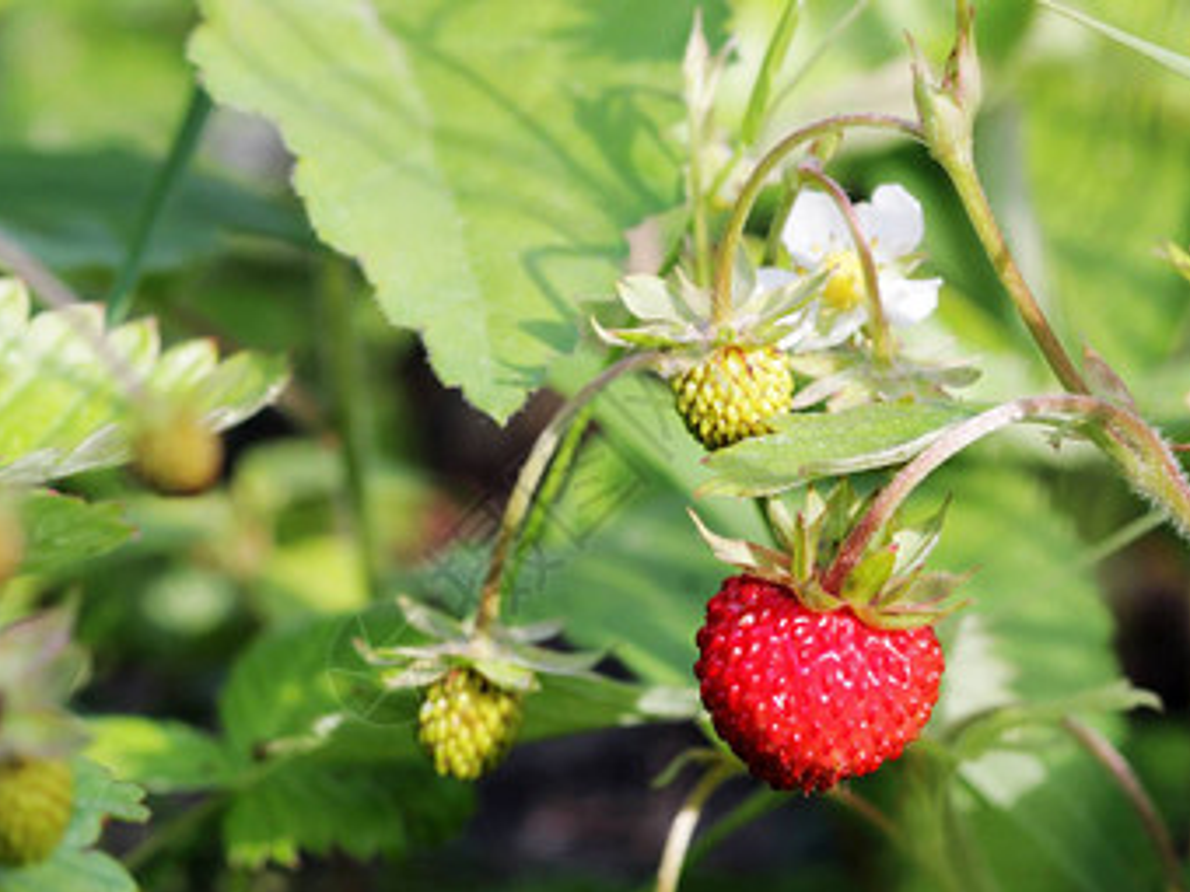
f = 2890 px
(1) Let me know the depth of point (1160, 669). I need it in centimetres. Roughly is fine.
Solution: 29
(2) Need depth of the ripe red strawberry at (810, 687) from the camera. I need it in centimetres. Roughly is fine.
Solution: 16
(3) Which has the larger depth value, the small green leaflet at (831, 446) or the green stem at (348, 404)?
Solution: green stem
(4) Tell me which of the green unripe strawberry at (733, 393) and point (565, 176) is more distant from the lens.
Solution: point (565, 176)
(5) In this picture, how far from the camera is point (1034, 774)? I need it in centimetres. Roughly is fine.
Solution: 21
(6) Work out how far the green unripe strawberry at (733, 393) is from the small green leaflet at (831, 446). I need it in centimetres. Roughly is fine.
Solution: 1
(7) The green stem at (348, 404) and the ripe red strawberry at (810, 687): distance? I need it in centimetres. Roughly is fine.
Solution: 10
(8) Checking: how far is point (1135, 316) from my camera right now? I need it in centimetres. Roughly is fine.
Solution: 27
